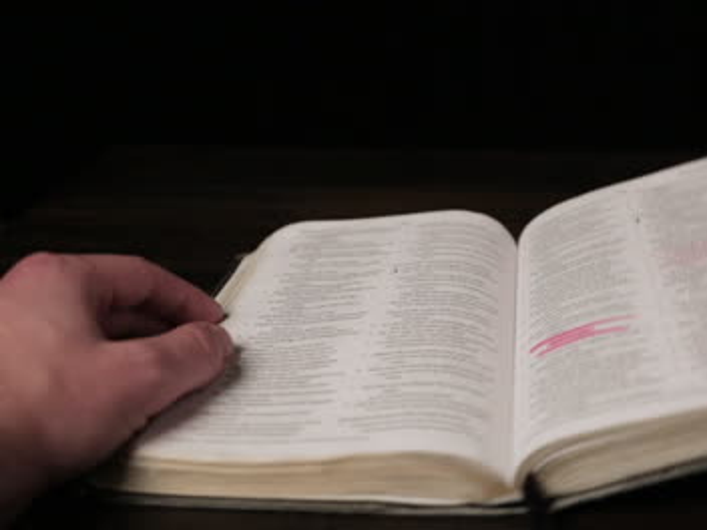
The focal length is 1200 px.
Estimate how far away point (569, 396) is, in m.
0.39
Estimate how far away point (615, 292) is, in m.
0.42
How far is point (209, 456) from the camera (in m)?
0.39
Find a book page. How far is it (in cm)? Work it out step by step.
Location: (362, 348)
Edges: (137, 448), (511, 288)
Size in the image = sqrt((511 - 137)^2 + (448 - 288)^2) = 407 px
Actual size: about 14.5 cm
Distance from the camera = focal length * actual size / size in the image = 1200 * 14.5 / 407 = 42.8 cm
